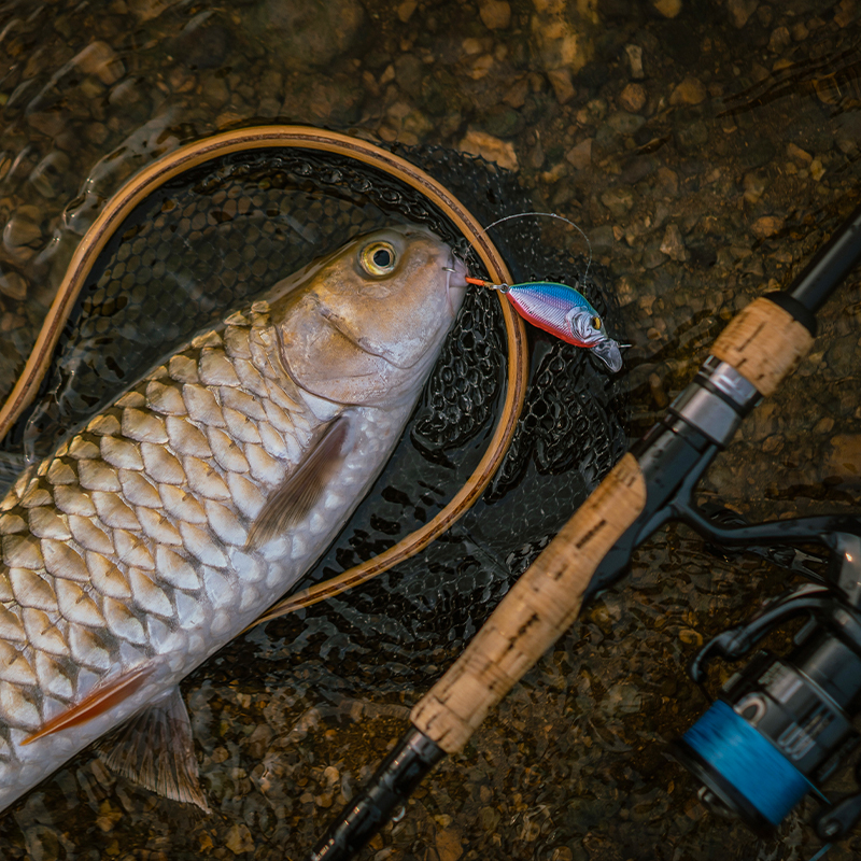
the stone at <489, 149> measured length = 24mm
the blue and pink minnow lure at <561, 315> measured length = 66mm
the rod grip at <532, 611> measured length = 108mm
